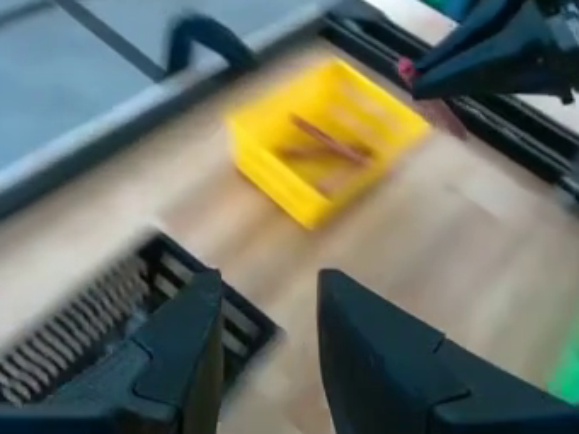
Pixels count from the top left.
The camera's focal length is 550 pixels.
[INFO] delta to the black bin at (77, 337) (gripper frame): 4 inches left, 6 inches down and 8 inches forward
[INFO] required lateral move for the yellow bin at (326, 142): right
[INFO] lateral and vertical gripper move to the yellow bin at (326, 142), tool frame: 3 inches right and 3 inches down
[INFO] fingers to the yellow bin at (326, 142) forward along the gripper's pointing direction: 16 inches
